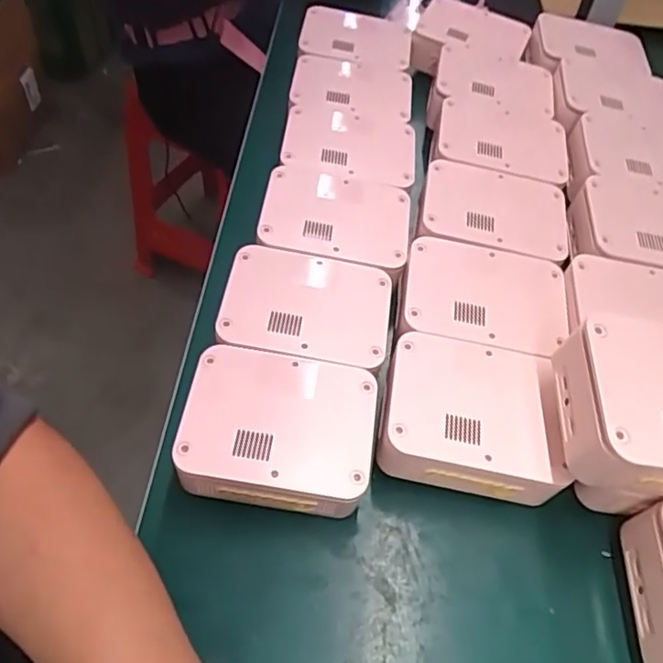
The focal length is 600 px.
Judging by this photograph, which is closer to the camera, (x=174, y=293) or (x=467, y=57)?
(x=467, y=57)

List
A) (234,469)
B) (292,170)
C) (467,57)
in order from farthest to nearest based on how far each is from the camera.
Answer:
(467,57) > (292,170) > (234,469)

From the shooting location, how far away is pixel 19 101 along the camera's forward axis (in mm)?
1592

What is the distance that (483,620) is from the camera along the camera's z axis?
375 mm

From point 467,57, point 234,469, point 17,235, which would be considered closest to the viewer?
point 234,469

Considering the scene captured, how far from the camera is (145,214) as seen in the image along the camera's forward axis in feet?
4.443

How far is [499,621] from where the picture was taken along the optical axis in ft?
1.231

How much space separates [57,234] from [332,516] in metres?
1.388

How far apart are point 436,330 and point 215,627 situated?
0.248 meters

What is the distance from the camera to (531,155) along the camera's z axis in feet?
1.838

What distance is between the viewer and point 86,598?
1.005ft

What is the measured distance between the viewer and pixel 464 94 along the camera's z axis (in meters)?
0.602

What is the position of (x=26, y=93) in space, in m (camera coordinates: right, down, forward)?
(-0.812, -0.632, 1.582)

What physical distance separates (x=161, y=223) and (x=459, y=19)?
32.69 inches

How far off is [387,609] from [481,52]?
56.6cm

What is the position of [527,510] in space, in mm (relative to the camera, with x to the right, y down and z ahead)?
(137, 125, 415)

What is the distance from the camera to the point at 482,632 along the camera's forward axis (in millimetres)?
372

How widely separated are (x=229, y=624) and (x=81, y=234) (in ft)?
4.333

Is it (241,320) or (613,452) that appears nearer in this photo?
(613,452)

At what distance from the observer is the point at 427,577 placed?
1.288 feet

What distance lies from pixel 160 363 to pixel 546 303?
1081 mm

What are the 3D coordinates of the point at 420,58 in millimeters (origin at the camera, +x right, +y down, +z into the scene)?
(104, -319, 694)

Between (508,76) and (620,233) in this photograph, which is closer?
(620,233)
